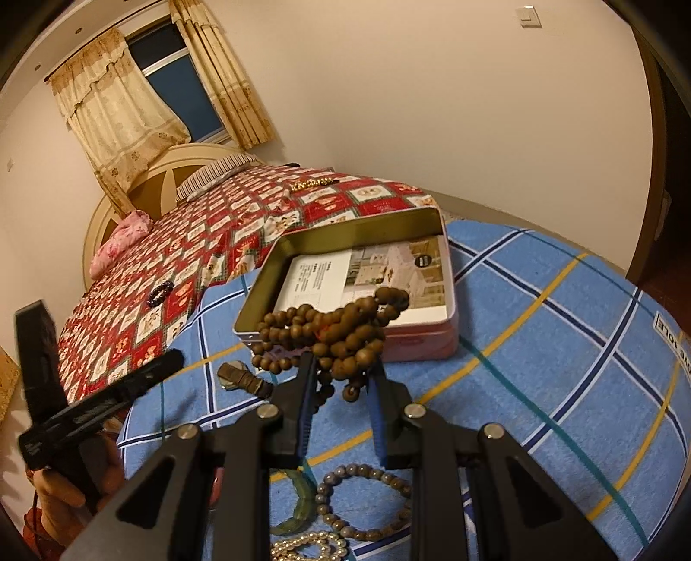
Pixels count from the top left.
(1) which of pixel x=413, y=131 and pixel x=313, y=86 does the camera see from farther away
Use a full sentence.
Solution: Of pixel x=413, y=131 and pixel x=313, y=86, the more distant from the viewpoint is pixel x=313, y=86.
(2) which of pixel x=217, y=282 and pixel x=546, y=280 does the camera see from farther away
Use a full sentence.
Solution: Of pixel x=217, y=282 and pixel x=546, y=280, the more distant from the viewpoint is pixel x=217, y=282.
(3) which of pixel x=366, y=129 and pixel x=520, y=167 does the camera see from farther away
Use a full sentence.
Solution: Of pixel x=366, y=129 and pixel x=520, y=167, the more distant from the viewpoint is pixel x=366, y=129.
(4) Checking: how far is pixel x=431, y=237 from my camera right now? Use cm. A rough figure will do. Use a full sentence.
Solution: The distance between the camera and pixel x=431, y=237 comes out to 28 centimetres.
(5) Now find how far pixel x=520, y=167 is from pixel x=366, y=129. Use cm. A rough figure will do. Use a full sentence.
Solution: The vector from pixel x=366, y=129 to pixel x=520, y=167 has a length of 113 centimetres.
